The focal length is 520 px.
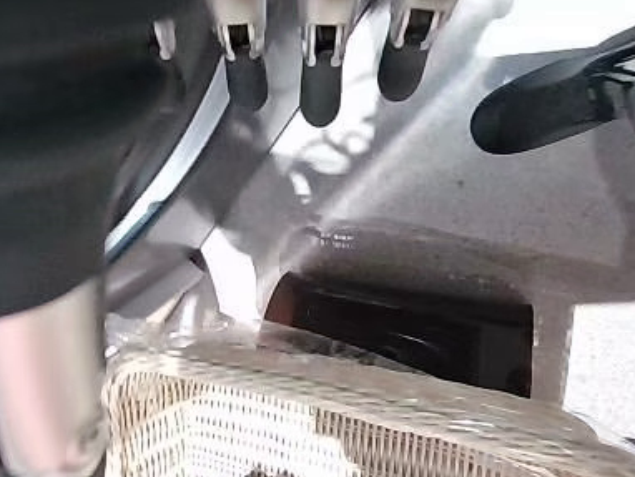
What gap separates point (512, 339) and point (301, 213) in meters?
0.299

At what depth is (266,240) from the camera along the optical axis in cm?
75.3

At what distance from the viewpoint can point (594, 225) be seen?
0.592 m

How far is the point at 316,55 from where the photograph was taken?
0.159 meters

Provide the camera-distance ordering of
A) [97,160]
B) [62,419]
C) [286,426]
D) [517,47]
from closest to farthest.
[97,160]
[62,419]
[286,426]
[517,47]

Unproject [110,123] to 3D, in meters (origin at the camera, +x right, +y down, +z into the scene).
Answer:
(-0.032, -0.018, 0.077)

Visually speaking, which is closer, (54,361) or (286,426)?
(54,361)

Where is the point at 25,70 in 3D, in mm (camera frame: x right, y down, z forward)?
(-35, -20, 59)

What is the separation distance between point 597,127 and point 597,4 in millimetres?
127

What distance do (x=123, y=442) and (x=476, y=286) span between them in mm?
431

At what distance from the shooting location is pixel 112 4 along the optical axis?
0.194 ft

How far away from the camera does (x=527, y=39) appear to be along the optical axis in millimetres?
580

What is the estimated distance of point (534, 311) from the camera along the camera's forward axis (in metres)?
0.627

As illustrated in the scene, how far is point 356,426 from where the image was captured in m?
0.409

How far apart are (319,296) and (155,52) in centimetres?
59.5

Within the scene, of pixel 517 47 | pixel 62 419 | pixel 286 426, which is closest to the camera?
pixel 62 419

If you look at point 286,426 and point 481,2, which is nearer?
point 286,426

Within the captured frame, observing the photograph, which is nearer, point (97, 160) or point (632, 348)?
point (97, 160)

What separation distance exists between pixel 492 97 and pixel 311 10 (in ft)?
1.603

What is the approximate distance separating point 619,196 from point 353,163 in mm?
282

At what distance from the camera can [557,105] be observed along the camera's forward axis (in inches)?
20.99

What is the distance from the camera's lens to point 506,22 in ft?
1.919

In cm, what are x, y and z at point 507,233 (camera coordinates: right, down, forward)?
(21.1, -0.6, 62.2)
